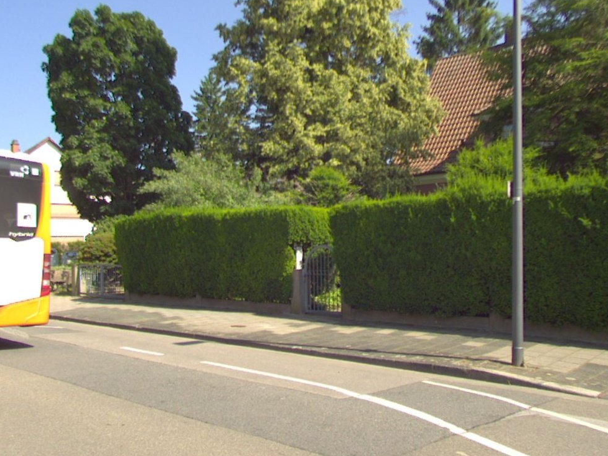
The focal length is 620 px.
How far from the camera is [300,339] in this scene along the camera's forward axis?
10.2 meters

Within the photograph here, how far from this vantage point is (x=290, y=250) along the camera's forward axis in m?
13.7

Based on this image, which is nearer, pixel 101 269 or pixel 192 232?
pixel 192 232

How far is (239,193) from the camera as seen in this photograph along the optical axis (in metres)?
17.7

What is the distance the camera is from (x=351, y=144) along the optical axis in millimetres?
19644

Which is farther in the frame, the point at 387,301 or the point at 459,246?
the point at 387,301

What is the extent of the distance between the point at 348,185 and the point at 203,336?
6716 mm

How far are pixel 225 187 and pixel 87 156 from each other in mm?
11546

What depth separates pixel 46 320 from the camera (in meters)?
9.31

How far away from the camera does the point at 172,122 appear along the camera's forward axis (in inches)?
1243

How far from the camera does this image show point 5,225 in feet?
29.5

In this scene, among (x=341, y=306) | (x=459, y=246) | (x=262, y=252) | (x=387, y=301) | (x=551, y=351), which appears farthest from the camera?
(x=341, y=306)

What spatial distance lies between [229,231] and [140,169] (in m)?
16.3

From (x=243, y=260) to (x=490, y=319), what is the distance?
604 centimetres

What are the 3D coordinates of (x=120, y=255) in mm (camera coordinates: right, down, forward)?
(-5453, 803, 18144)

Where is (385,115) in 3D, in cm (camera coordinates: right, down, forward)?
(273, -370, 2126)

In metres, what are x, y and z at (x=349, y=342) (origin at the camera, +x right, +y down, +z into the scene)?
(0.71, 1.76, 9.81)

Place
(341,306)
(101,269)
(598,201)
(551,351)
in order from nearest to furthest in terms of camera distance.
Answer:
(551,351) → (598,201) → (341,306) → (101,269)

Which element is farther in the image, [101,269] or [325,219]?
[101,269]

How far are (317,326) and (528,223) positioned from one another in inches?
162

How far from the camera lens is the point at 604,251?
933 cm

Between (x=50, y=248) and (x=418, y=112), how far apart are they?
59.4 feet

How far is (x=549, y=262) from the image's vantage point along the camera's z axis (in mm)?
9806
